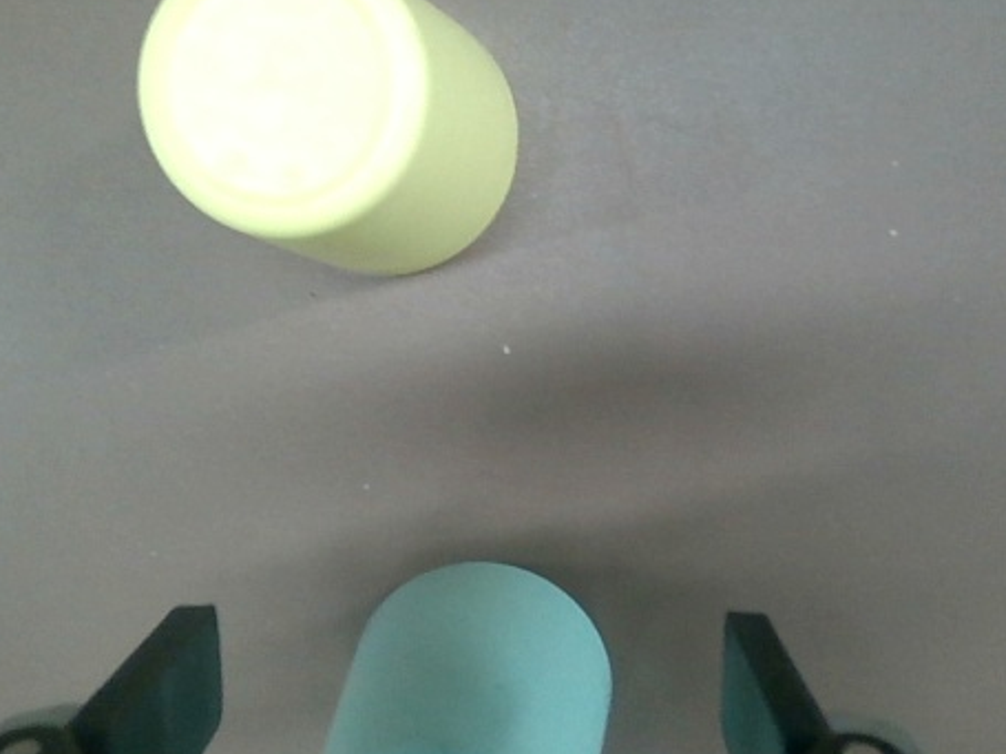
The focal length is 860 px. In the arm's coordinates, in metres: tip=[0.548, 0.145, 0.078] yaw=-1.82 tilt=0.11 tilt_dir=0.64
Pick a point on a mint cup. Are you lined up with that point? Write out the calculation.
Mint cup: at (476, 706)
Spot straight below the gripper: (520, 514)
Error right in the picture ~ -0.005 m
Error up in the picture ~ -0.025 m
Picture right, in the arm's axes = (cos(yaw), sin(yaw)) = (cos(-1.82), sin(-1.82)) = (-0.247, -0.969)
Picture up, in the arm's axes = (-sin(yaw), cos(yaw)) = (0.969, -0.247)
Move = error right * picture right + error up * picture up = -0.005 * (-0.247, -0.969) + (-0.025) * (0.969, -0.247) = (-0.023, 0.011) m
Goal = tip + move = (0.548, 0.145) + (-0.023, 0.011) = (0.525, 0.156) m
Length of the move = sqrt((-0.023)**2 + 0.011**2) = 0.025 m
Lined up (within 0.02 m)? 0.025 >= 0.02, so no
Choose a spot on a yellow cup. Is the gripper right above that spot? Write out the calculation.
Yellow cup: at (321, 98)
Spot straight below the gripper: (520, 514)
Error right in the picture ~ -0.028 m
Error up in the picture ~ 0.101 m
Picture right, in the arm's axes = (cos(yaw), sin(yaw)) = (cos(-1.82), sin(-1.82)) = (-0.247, -0.969)
Picture up, in the arm's axes = (-sin(yaw), cos(yaw)) = (0.969, -0.247)
Move = error right * picture right + error up * picture up = -0.028 * (-0.247, -0.969) + 0.101 * (0.969, -0.247) = (0.105, 0.002) m
Goal = tip + move = (0.548, 0.145) + (0.105, 0.002) = (0.653, 0.147) m
Length of the move = sqrt(0.105**2 + 0.002**2) = 0.105 m
Lined up (within 0.02 m)? 0.105 >= 0.02, so no
